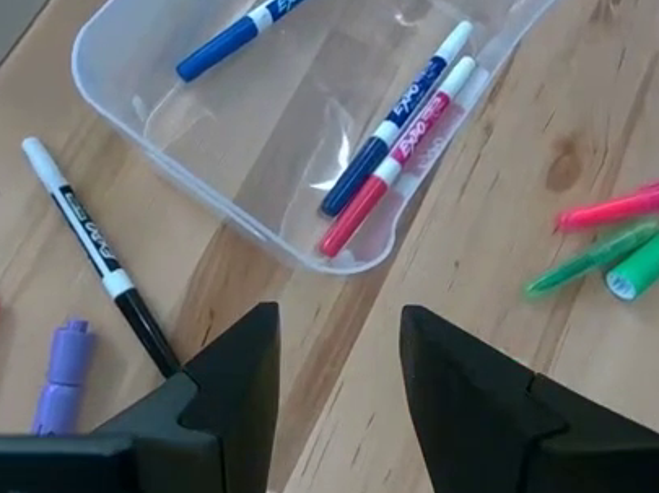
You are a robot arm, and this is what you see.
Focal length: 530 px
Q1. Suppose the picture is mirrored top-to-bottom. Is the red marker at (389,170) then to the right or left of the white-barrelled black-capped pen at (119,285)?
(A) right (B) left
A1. A

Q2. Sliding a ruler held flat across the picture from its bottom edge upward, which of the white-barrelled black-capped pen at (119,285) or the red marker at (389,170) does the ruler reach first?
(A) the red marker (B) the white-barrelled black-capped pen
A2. B

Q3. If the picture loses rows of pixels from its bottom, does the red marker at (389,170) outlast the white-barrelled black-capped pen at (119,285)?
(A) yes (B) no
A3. A

